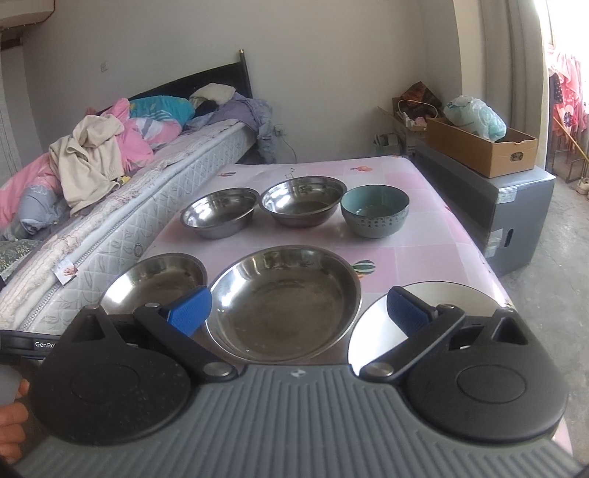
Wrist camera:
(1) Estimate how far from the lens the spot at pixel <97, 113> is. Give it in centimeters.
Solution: 206.7 centimeters
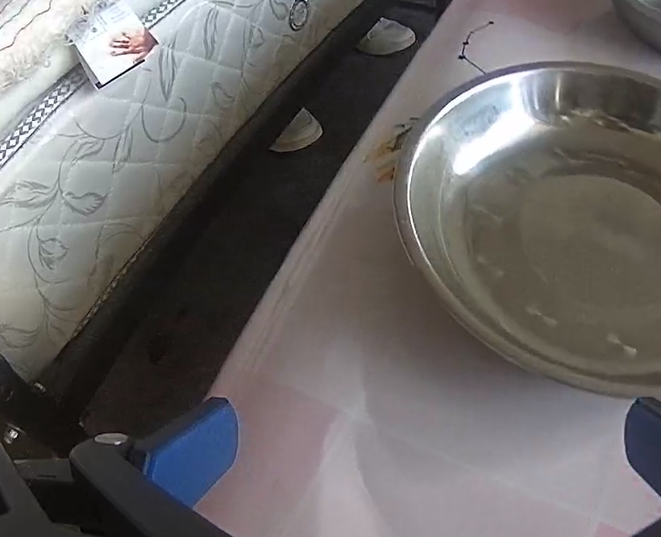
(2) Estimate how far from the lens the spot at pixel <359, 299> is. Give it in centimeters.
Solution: 26.5 centimeters
